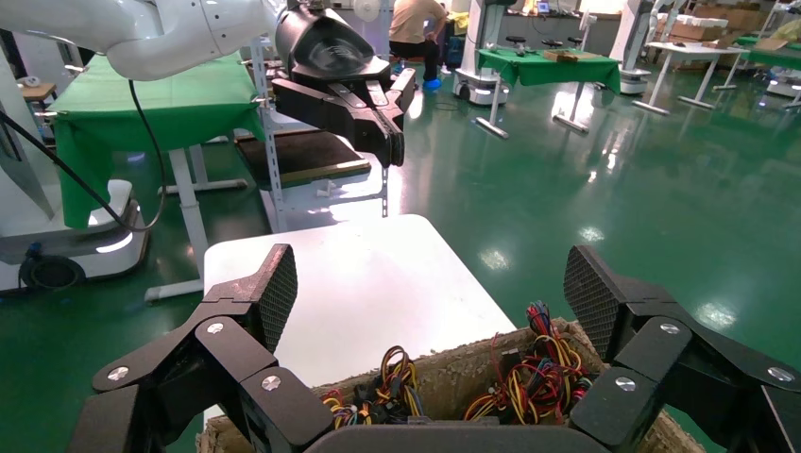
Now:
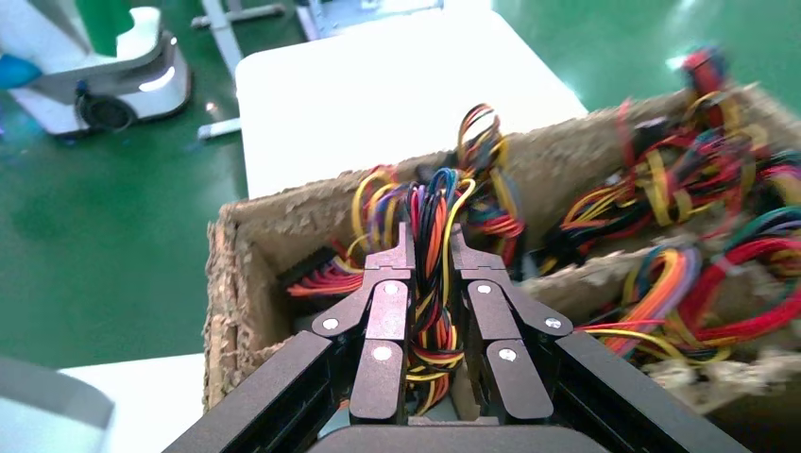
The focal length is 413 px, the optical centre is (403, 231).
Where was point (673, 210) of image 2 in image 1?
[530, 414]
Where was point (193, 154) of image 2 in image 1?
[134, 314]
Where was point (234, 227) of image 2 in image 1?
[215, 436]
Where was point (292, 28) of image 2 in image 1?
[252, 200]
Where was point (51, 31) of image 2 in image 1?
[21, 200]
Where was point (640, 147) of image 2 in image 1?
[507, 367]
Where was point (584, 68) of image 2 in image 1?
[505, 247]
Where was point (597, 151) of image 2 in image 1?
[480, 367]
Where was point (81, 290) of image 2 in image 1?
out of view
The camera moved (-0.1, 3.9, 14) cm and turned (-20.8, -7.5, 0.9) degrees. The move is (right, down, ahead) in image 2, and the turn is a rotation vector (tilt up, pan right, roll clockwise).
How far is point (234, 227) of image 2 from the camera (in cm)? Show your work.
In image 1: (215, 436)
Lens distortion: small
Corrected for the turn = (215, 436) rotated by (20.8, 7.5, -0.9) degrees = (294, 268)
Parallax in x = 294 - 234 = 60 px
Pixels from centre = 294 - 403 = -109 px
Depth = (focal length · move right - pixels from centre · move ahead) / parallax = (413 · (-0.1) - (-109) · 14) / 60 = (-41.3 - (-1526)) / 60 = 1484.7 / 60 = 24.7 cm
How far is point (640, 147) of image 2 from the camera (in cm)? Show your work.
In image 1: (507, 367)
Lens distortion: small
Corrected for the turn = (507, 367) rotated by (20.8, 7.5, -0.9) degrees = (561, 213)
Parallax in x = 561 - 640 = -79 px
Pixels from centre = 561 - 403 = 158 px
Depth = (focal length · move right - pixels from centre · move ahead) / parallax = (413 · (-0.1) - 158 · 14) / (-79) = (-41.3 - 2212) / (-79) = -2253.3 / (-79) = 28.5 cm
